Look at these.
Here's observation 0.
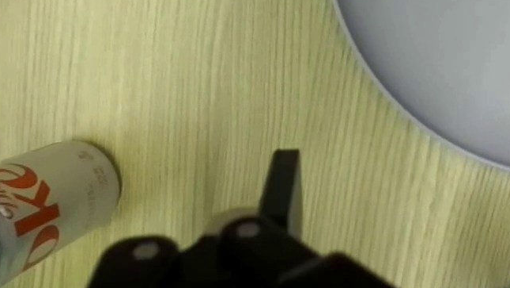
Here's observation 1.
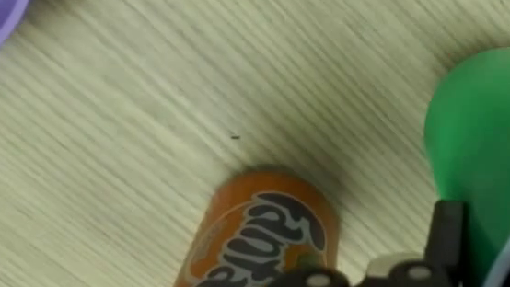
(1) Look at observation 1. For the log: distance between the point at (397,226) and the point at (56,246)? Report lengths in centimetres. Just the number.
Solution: 14.9
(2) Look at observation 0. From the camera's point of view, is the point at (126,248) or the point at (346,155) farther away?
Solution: point at (346,155)
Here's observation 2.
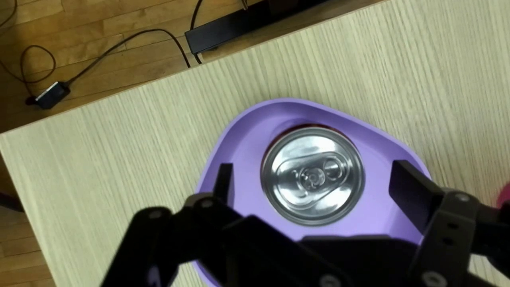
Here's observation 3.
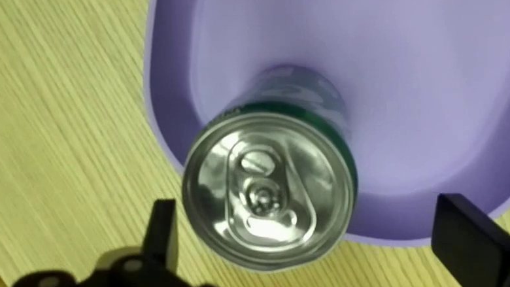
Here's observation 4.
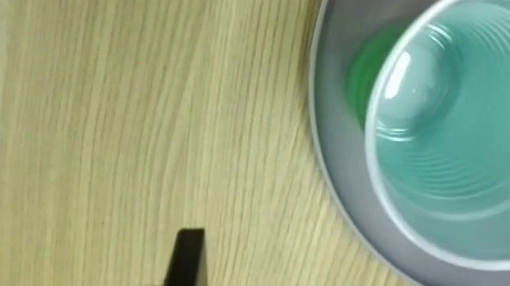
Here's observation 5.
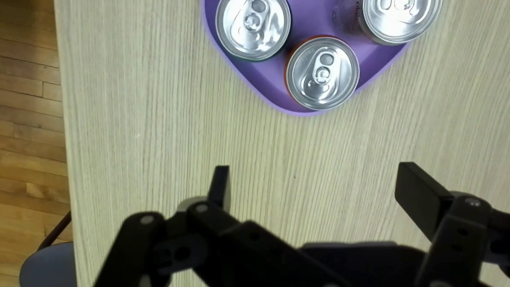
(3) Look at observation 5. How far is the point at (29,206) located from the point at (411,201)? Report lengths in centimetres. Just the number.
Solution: 149.2
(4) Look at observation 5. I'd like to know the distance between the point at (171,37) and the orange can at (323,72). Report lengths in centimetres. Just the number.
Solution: 18.5
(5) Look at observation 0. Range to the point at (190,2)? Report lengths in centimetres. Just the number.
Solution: 34.6
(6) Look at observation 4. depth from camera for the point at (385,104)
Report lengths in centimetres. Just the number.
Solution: 30.2
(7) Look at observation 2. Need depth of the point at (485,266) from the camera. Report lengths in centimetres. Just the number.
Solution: 26.7
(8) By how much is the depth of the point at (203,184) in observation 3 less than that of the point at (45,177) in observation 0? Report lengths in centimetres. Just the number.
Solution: 16.7
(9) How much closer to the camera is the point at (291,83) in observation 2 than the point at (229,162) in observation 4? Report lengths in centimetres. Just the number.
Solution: 5.3
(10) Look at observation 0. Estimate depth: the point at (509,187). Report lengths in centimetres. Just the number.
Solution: 30.7
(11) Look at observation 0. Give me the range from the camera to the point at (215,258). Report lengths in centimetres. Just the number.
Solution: 11.7
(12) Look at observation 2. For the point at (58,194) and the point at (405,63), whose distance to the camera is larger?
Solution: point at (58,194)
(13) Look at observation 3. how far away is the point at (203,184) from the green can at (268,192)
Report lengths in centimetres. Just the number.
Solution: 2.2
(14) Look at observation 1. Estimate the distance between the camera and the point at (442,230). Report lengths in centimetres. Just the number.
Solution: 14.3
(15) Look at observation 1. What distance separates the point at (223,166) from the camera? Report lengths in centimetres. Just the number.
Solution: 28.0
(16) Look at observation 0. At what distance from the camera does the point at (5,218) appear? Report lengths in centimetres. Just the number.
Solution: 28.6
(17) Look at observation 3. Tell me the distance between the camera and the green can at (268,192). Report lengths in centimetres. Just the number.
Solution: 15.0
